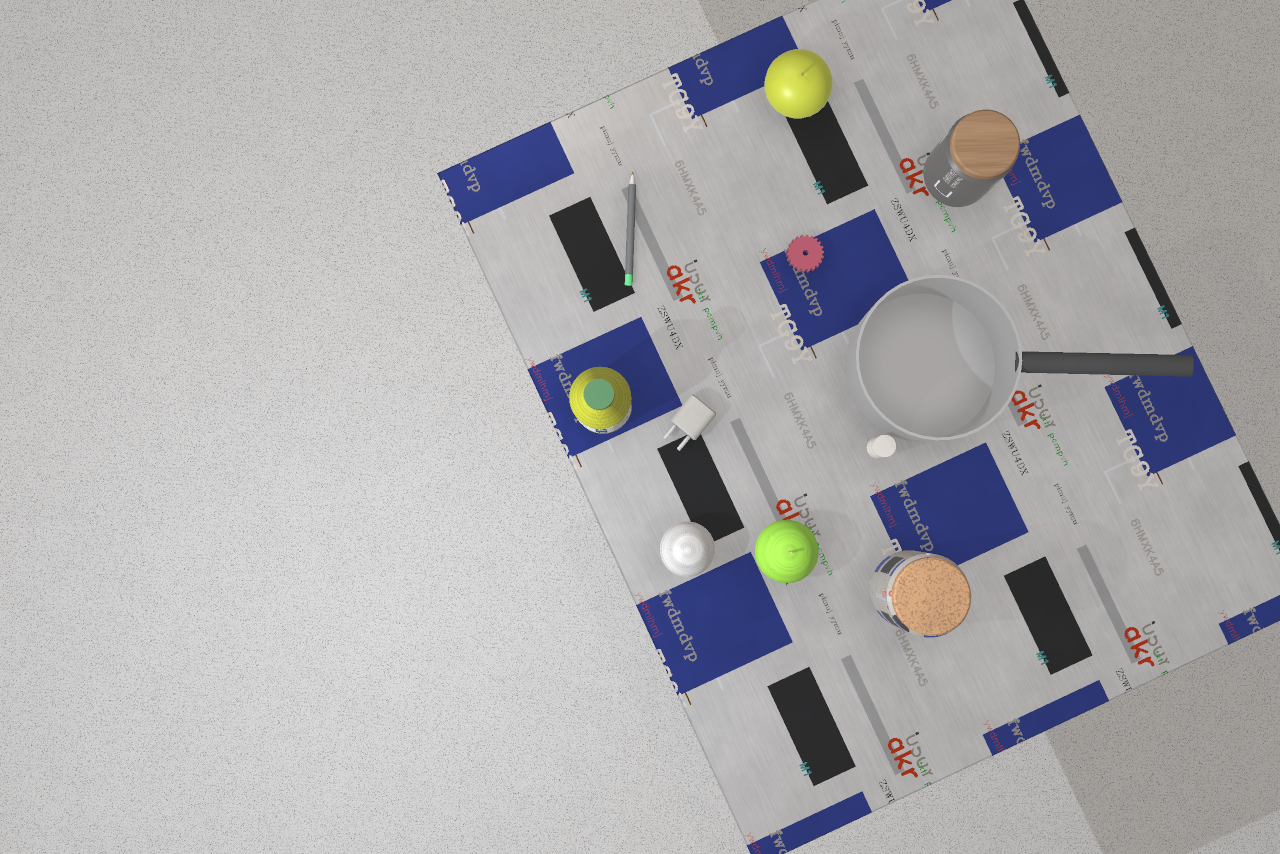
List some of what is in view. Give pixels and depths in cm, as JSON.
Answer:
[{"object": "gear", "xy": [806, 247], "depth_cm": 155.2}, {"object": "pen", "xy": [630, 231], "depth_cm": 155.6}]

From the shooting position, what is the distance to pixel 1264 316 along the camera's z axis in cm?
224.1

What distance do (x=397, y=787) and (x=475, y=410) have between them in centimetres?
59.4

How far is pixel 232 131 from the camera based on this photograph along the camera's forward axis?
2.263 meters

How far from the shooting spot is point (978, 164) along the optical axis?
56.17 inches

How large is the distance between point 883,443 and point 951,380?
0.116 metres

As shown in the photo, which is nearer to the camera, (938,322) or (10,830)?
(938,322)

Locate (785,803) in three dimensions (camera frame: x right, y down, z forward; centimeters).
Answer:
(15.6, 40.3, 153.1)

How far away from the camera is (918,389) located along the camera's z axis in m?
1.551

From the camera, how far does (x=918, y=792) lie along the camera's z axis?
2203mm

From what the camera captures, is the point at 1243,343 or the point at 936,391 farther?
the point at 1243,343

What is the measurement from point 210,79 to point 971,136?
134.0 centimetres

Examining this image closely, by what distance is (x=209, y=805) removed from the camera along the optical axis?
2.205 meters

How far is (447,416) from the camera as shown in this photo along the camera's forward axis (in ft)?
7.339

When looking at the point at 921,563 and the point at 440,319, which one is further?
the point at 440,319

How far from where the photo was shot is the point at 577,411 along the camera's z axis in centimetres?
144.2

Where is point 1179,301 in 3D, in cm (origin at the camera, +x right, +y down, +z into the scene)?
(84.6, -19.7, 224.3)

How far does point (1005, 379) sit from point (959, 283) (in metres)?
0.115
